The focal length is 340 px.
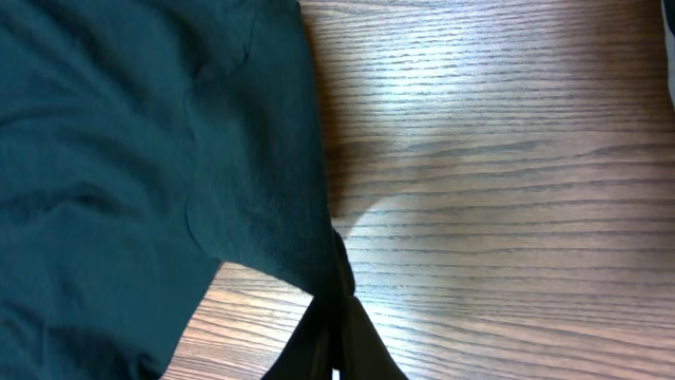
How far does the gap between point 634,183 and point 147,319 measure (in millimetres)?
379

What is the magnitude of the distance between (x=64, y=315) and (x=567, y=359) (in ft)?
1.407

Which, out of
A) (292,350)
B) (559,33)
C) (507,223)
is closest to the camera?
(292,350)

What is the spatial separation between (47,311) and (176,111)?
25.3 centimetres

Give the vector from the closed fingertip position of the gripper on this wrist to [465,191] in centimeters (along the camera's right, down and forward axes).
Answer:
(8.5, -3.3, 12.5)

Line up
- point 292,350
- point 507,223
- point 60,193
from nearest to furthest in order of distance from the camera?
point 292,350 → point 507,223 → point 60,193

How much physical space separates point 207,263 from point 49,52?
0.703 ft

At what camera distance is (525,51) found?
0.196m

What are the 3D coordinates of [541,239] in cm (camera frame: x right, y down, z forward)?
(13.1, 3.2, 21.4)

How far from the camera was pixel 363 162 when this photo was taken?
0.763 feet

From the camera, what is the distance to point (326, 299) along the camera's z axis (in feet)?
0.288

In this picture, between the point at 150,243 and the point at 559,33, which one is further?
the point at 150,243

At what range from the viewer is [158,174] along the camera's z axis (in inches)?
10.79

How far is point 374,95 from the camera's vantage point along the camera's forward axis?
8.74 inches

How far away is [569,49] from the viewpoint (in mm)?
191

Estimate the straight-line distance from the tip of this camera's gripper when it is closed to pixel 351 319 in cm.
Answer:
2.0

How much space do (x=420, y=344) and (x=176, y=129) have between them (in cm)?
24.3

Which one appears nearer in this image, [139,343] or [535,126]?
[535,126]

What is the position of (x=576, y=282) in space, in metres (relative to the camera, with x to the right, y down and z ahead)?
(0.153, 0.059, 0.214)

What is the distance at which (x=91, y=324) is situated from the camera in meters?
0.323

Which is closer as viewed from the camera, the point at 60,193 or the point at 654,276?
the point at 654,276

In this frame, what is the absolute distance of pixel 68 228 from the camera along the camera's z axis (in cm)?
30.8

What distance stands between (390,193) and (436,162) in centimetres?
3.6

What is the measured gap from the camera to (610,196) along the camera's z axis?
200 mm

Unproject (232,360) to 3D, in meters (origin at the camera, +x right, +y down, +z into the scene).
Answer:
(-0.088, 0.149, 0.295)

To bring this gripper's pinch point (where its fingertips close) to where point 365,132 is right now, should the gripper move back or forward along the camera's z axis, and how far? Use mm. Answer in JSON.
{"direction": "forward", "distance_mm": 134}

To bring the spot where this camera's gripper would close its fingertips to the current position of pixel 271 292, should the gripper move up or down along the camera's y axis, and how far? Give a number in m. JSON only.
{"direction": "down", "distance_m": 0.048}
